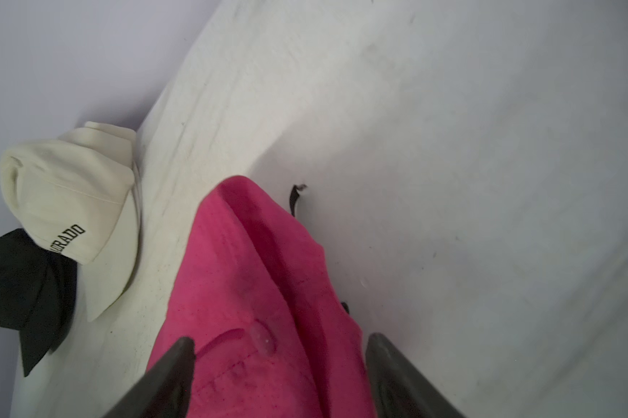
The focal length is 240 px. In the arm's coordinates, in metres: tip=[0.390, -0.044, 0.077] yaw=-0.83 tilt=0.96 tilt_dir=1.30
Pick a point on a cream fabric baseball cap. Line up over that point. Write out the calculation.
Cream fabric baseball cap: at (68, 182)
Going straight down, the gripper lands at: (296, 344)
Gap right in the image ≈ -0.301 m
Gap up in the image ≈ 0.134 m
Image right, in the arm's axes = (cos(yaw), sin(yaw)) = (cos(-0.83), sin(-0.83)) = (0.675, -0.738)
Image up, in the arm's axes = (-sin(yaw), cos(yaw)) = (0.738, 0.675)
Move = gap right * image right + gap up * image up = -0.301 * (0.675, -0.738) + 0.134 * (0.738, 0.675) = (-0.104, 0.313) m
Goal = tip + move = (0.390, -0.044) + (-0.104, 0.313) = (0.286, 0.269) m
Length of the move = sqrt((-0.104)^2 + 0.313^2) = 0.330 m
Lined up to begin with (within 0.02 m)? 0.330 >= 0.02, so no
